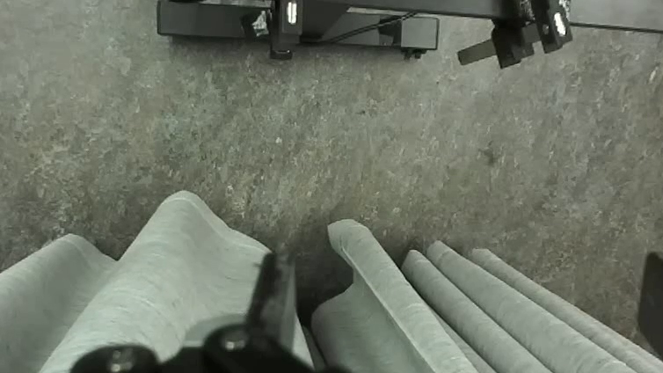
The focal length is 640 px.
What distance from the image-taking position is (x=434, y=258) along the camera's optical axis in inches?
59.77

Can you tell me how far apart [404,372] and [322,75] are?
80.9 cm

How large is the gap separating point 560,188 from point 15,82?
1.378 metres

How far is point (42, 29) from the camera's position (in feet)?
4.841

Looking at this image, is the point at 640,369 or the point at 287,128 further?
the point at 287,128

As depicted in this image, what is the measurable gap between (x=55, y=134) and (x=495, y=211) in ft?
3.618

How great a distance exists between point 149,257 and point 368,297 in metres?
0.610

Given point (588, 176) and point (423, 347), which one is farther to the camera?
point (588, 176)

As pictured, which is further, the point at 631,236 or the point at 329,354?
the point at 631,236

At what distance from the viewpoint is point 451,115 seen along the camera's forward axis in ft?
5.393

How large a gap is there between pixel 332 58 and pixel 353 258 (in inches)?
20.98

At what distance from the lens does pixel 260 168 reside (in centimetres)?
158.0

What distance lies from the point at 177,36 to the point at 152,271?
2.783 ft

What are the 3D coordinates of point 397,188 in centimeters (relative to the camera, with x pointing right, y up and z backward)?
(16.7, -0.6, -164.1)

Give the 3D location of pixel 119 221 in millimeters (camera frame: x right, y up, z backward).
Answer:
(-505, -83, -1543)

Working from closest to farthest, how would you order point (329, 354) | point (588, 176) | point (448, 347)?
point (448, 347), point (329, 354), point (588, 176)

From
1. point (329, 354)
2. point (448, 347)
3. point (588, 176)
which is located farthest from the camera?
point (588, 176)

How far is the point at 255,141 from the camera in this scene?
1571 mm

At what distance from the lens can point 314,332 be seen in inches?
55.63

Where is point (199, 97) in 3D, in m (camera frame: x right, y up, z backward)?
(-0.314, 0.212, -1.540)

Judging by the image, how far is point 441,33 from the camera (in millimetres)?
1611

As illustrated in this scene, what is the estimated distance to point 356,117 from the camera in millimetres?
1603

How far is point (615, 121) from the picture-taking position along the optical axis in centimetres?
174.0
